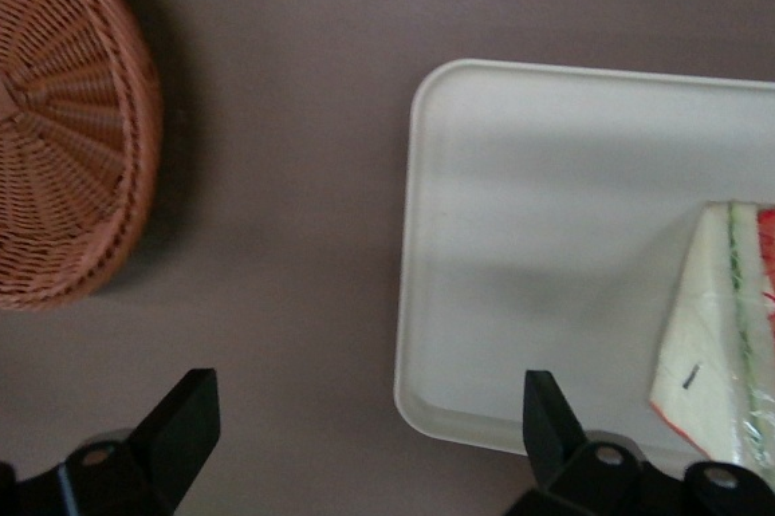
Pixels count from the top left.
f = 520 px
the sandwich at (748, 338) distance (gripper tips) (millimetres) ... 214
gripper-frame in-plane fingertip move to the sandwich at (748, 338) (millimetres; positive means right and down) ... (187, 32)
